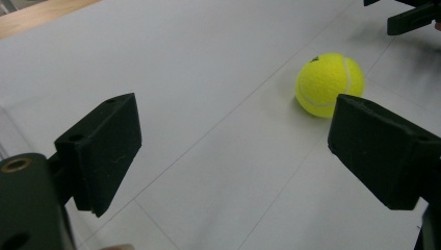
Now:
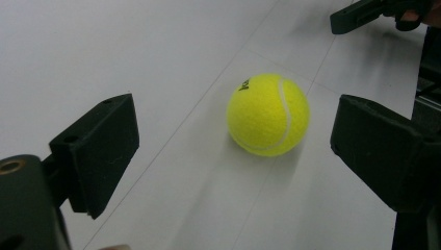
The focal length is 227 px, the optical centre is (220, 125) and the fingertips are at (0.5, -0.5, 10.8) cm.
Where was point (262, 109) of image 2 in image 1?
[329, 72]
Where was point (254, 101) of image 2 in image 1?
[323, 67]
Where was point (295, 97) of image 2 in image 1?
[355, 67]
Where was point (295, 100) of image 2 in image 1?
[355, 69]
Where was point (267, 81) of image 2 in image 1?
[335, 55]
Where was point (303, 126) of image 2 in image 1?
[359, 91]
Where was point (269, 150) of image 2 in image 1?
[330, 107]
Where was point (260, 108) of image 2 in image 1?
[327, 71]
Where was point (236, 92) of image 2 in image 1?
[307, 63]
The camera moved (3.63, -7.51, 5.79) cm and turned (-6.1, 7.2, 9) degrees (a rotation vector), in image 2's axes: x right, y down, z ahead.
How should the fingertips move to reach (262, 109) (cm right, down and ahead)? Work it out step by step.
Match in image 1: (329, 72)
Lens distortion: small
With the camera's turn undone = (329, 72) rotated by (6.1, -7.2, -9) degrees = (288, 35)
Parallax in y = 35 − 109 = -74 px
Pixels from centre = 35 − 125 = -90 px
Depth = (focal length × move down − pixels from centre × move ahead) / parallax = (227 × (-7.51) − (-90) × 5.79) / (-74) = (-1704.77 − (-521.1)) / (-74) = -1183.67 / (-74) = 16.0 cm
Right of the camera = (x − centre x) × depth / focal length = (262 − 220) × 16.0 / 227 = 3.0 cm
Down from the camera = (y − centre y) × depth / focal length = (109 − 125) × 16.0 / 227 = -1.1 cm
From the fingertips = (right, down, depth) − fingertips = (3.0, -1.1, 16.0) − (0.5, -0.5, 10.8) = (2.5, -0.6, 5.2) cm
Between the fingers? no
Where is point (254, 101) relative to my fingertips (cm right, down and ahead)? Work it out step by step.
Match in image 1: (323, 67)
Lens distortion: small
With the camera's turn undone = (323, 67) rotated by (6.1, -7.2, -9) degrees = (282, 31)
Parallax in y = 31 − 101 = -70 px
Pixels from centre = 31 − 125 = -94 px
Depth = (focal length × move down − pixels from centre × move ahead) / parallax = (227 × (-7.51) − (-94) × 5.79) / (-70) = (-1704.77 − (-544.26)) / (-70) = -1160.51 / (-70) = 16.6 cm
Right of the camera = (x − centre x) × depth / focal length = (254 − 220) × 16.6 / 227 = 2.5 cm
Down from the camera = (y − centre y) × depth / focal length = (101 − 125) × 16.6 / 227 = -1.8 cm
From the fingertips = (right, down, depth) − fingertips = (2.5, -1.8, 16.6) − (0.5, -0.5, 10.8) = (2.0, -1.3, 5.8) cm
Between the fingers? no
